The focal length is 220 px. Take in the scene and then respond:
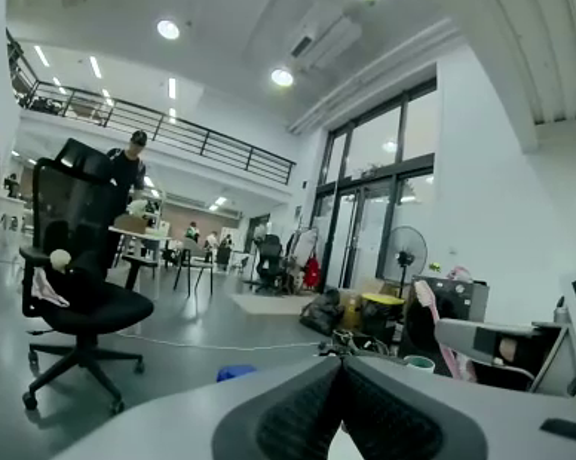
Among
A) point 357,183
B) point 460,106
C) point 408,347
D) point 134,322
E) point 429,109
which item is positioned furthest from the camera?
point 357,183

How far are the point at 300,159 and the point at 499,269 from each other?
19.559ft

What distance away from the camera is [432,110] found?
3.26m

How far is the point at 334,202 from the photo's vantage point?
510.4cm

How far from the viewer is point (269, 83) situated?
590.0cm

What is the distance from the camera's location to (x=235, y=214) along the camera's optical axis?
8.06 m

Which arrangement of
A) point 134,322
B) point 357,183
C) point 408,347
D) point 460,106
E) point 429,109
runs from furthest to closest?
point 357,183 > point 429,109 > point 460,106 > point 408,347 > point 134,322

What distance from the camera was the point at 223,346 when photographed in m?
1.75

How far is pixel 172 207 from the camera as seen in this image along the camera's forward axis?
7615 mm

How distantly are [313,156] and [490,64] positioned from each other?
5149mm

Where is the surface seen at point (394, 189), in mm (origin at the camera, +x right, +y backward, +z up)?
(1827, -3629, 747)

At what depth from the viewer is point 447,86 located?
8.885 ft

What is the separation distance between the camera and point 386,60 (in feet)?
11.82

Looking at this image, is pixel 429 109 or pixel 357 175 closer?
pixel 429 109

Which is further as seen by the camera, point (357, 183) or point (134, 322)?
point (357, 183)

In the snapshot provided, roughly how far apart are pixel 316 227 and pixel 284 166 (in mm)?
2427

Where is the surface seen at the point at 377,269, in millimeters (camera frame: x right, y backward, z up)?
(1488, -3520, -659)

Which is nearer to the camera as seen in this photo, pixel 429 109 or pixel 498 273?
pixel 498 273

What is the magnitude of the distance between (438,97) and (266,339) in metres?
4.19

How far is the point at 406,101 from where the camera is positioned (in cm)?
383.7

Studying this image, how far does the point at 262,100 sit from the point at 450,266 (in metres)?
6.49

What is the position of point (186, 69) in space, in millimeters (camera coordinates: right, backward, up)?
(-2869, -5350, 4267)

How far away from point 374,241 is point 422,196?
1.16m
